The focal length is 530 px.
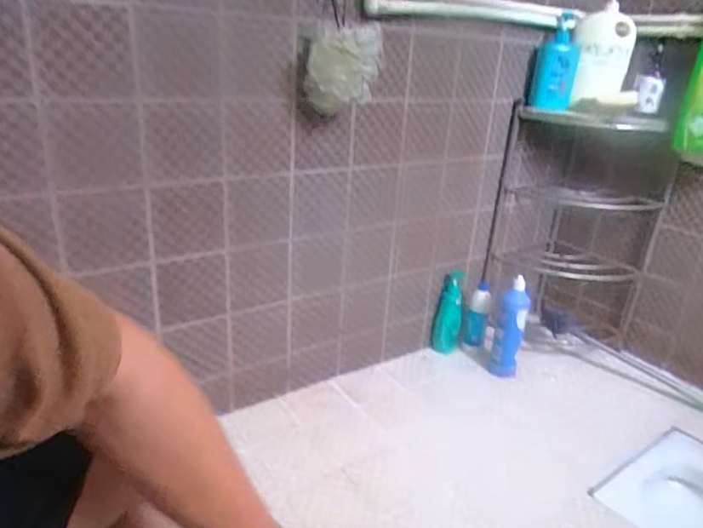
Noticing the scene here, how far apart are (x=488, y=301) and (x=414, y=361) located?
270 millimetres

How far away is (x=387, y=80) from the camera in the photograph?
3.726 feet

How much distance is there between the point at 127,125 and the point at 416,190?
69.4cm

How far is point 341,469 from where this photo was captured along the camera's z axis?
1.09m

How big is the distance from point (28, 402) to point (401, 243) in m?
1.13

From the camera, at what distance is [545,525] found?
3.304 ft

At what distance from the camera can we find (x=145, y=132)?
0.97 m

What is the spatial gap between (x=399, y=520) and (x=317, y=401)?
40.5 cm

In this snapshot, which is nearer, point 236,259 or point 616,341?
point 236,259

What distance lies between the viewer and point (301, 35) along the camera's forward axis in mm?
1056

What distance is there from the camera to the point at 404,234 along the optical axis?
1.36m

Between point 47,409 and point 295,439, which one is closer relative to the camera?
point 47,409

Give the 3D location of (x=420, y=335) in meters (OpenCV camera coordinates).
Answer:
(0.206, 0.214, 1.572)

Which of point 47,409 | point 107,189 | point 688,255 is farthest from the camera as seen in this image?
point 688,255

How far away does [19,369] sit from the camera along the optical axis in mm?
281

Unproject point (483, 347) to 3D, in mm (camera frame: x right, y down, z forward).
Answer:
(380, 241, 1522)

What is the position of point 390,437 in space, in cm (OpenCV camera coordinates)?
(8.8, 39.2, 119.9)

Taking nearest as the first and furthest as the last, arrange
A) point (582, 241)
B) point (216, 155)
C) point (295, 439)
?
point (216, 155), point (295, 439), point (582, 241)

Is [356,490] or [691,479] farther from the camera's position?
[691,479]

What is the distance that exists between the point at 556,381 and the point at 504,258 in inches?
15.17

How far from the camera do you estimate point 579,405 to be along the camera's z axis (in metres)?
1.39

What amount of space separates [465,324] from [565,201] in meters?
0.44

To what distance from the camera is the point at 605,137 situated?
1.31m
